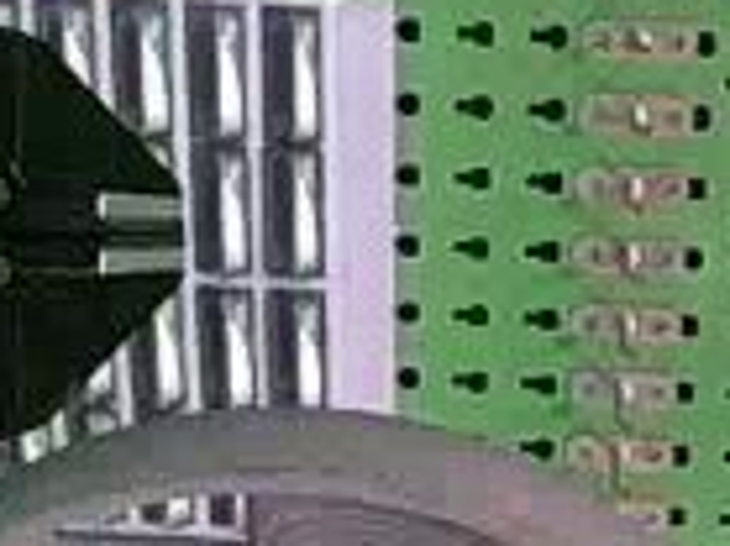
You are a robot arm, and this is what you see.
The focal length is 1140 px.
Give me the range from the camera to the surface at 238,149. roughly 65.9 cm
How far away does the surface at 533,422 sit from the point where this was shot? roughly 82.7 cm
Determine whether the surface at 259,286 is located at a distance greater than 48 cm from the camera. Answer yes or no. yes
